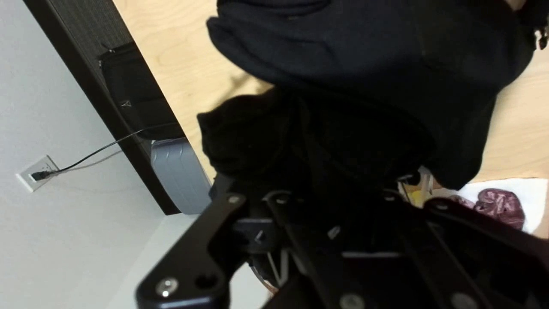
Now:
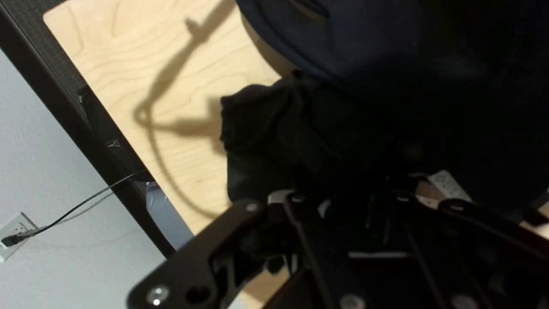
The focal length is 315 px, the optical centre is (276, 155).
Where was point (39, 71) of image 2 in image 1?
[64, 38]
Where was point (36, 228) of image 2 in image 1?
[58, 169]
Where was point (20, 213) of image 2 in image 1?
[46, 155]
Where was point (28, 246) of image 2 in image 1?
[51, 183]
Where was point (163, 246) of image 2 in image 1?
[162, 202]
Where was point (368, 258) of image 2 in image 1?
on the gripper
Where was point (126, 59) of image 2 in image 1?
[152, 14]
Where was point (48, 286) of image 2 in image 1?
[66, 218]
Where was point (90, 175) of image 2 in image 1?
[103, 133]
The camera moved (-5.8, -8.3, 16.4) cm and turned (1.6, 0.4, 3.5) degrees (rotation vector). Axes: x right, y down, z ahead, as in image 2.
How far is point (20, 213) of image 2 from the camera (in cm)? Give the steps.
Same point in image 1: (46, 155)
Lens distortion: small
With the camera's turn undone = (46, 155) rotated by (-1.6, -0.4, -3.5) degrees = (43, 178)
Disparity in y = 178 - 213 = -35 px
Pixels from centre = 178 - 155 = 23 px
Depth = (focal length * move down - pixels from centre * move ahead) / disparity = (315 * (-8.3) - 23 * 16.4) / (-35) = (-2614.5 - 377.2) / (-35) = -2991.7 / (-35) = 85.5 cm
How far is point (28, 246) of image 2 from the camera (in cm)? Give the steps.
Same point in image 1: (51, 183)
Lens distortion: small
With the camera's turn undone = (51, 183) rotated by (-1.6, -0.4, -3.5) degrees = (49, 206)
Disparity in y = 206 - 246 = -40 px
Pixels from centre = 206 - 155 = 51 px
Depth = (focal length * move down - pixels from centre * move ahead) / disparity = (315 * (-8.3) - 51 * 16.4) / (-40) = (-2614.5 - 836.4) / (-40) = -3450.9 / (-40) = 86.3 cm
